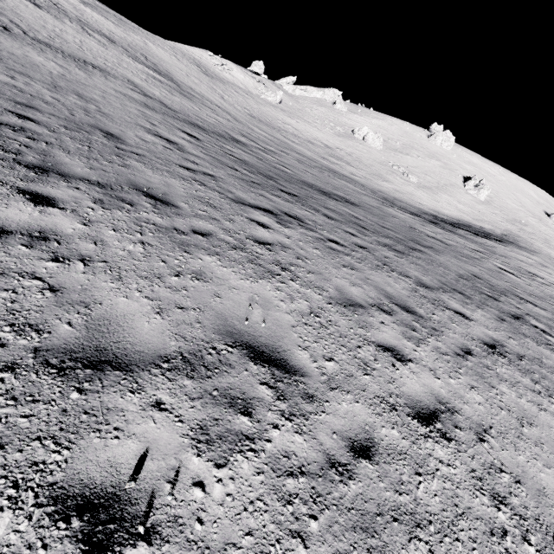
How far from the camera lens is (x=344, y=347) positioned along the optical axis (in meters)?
4.11

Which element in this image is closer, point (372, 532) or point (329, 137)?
point (372, 532)

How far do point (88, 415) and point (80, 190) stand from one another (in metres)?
3.96

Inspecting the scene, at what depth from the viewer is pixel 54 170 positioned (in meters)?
4.77

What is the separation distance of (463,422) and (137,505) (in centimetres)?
412

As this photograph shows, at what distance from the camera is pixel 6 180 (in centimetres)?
398

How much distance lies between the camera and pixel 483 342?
6469mm

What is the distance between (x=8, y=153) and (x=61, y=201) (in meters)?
1.65

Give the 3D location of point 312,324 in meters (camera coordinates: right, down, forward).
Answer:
(0.54, 0.72, 4.23)

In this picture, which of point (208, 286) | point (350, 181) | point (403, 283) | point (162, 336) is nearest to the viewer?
point (162, 336)

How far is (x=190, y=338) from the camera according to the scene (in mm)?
3059

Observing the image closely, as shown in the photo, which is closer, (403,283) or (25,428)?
(25,428)

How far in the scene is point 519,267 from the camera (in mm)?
20484

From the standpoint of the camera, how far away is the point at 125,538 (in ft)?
5.52

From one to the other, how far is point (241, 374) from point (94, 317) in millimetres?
1587

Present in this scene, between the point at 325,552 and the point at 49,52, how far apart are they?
21125 millimetres

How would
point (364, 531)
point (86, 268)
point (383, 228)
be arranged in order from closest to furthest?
1. point (364, 531)
2. point (86, 268)
3. point (383, 228)

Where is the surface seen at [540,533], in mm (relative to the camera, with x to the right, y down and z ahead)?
(2832, 2758, 2977)

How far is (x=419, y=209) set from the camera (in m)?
33.9

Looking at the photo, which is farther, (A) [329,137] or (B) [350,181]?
(A) [329,137]

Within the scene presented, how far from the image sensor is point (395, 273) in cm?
787

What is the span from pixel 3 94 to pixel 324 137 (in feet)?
166

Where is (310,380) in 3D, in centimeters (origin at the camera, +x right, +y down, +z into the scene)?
(40, 124, 332)
